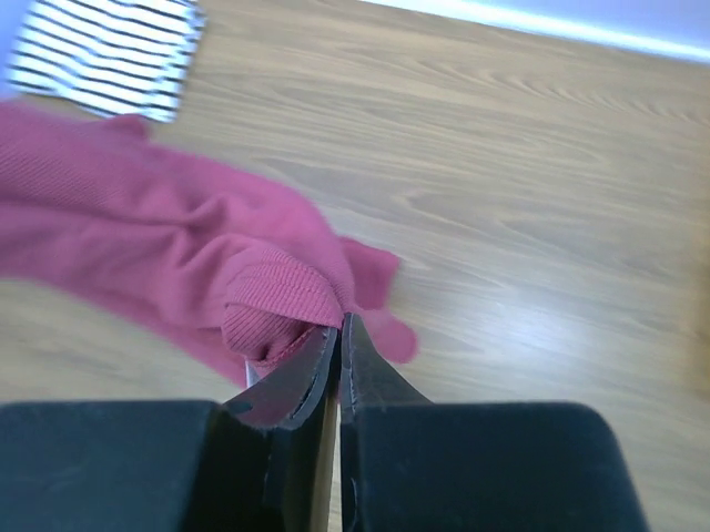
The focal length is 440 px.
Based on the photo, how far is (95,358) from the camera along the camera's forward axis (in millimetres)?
522

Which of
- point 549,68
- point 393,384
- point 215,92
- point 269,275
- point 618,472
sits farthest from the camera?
point 215,92

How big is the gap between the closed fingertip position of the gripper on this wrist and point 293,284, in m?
0.027

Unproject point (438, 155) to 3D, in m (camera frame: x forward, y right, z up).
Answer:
(0.506, 0.094, 0.131)

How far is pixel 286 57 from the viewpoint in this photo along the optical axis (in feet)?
1.780

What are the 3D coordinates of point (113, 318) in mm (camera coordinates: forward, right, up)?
(526, -294, -60)

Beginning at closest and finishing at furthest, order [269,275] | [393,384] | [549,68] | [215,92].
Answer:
[393,384] → [269,275] → [549,68] → [215,92]

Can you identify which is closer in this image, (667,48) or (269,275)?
(269,275)

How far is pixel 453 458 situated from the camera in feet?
0.102

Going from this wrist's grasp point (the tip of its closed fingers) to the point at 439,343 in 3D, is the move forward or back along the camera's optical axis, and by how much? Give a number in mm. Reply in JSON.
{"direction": "forward", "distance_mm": 332}

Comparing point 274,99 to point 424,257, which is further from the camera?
point 274,99

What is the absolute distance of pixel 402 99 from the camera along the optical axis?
519mm

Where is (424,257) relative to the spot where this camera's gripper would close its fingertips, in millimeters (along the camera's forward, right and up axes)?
(345, 81, 32)

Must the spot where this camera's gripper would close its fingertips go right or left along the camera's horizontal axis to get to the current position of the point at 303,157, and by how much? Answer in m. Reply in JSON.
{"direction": "left", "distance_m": 0.059}

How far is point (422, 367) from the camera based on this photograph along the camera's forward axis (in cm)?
48.0

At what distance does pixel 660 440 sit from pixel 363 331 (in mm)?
473

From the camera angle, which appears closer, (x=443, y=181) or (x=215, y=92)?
(x=443, y=181)

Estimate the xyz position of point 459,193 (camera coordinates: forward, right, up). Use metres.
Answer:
(0.498, 0.117, 0.086)

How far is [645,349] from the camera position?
0.457 meters

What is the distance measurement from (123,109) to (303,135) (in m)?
0.231

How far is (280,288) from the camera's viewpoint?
16.2 cm

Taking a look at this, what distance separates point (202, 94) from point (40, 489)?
59.5 centimetres

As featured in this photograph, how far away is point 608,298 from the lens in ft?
1.532

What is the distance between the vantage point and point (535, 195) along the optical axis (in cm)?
48.9

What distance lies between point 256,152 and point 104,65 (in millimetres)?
234

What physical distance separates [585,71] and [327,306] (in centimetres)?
50.3

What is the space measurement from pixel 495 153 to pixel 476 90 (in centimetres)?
8.0
